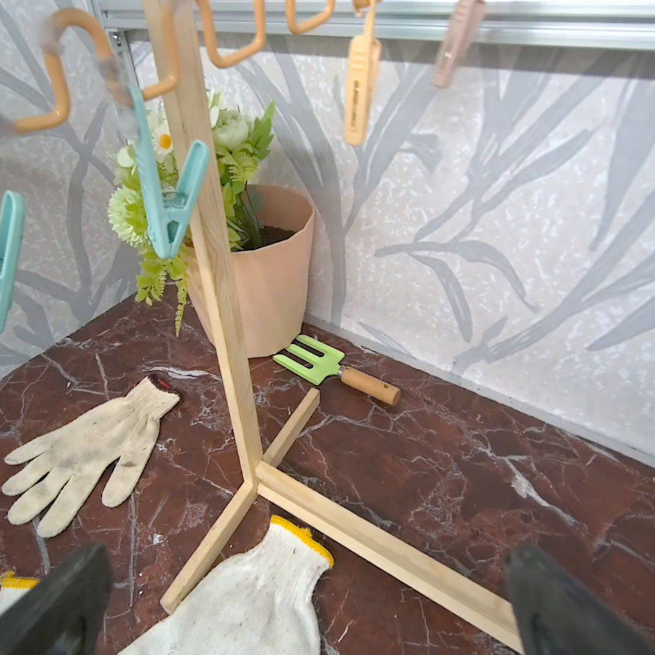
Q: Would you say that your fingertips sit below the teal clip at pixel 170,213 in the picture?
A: Yes.
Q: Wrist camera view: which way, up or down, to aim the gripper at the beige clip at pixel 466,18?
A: Up.
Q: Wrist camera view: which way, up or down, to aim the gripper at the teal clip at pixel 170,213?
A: Up.
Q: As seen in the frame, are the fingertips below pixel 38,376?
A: Yes.
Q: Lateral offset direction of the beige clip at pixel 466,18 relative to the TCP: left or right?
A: Right.
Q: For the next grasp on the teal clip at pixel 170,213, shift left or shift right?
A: Left.
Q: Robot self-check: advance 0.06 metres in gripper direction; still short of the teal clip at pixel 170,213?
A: Yes.
